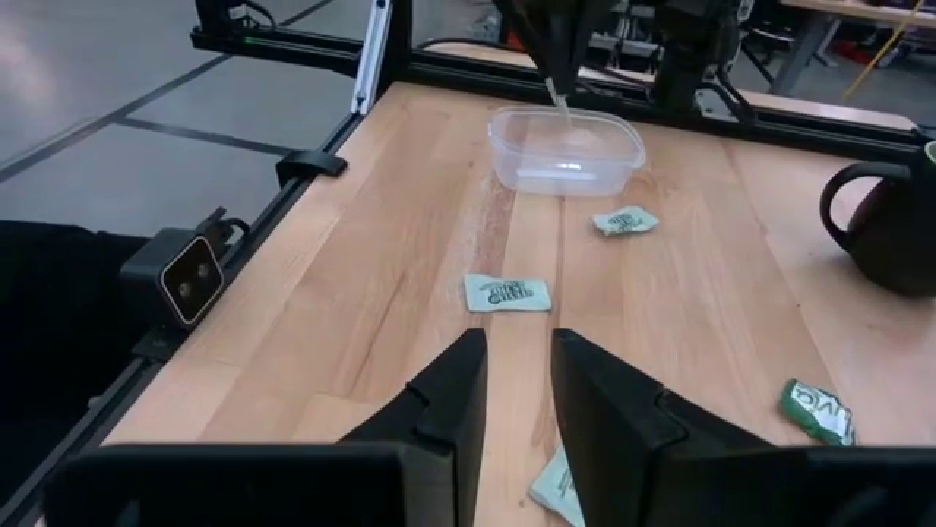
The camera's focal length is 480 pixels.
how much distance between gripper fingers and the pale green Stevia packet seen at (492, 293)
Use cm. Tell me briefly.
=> Around 23.5cm to the pale green Stevia packet seen at (492, 293).
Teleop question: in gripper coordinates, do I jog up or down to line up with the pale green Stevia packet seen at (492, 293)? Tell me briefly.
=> The gripper should go down.
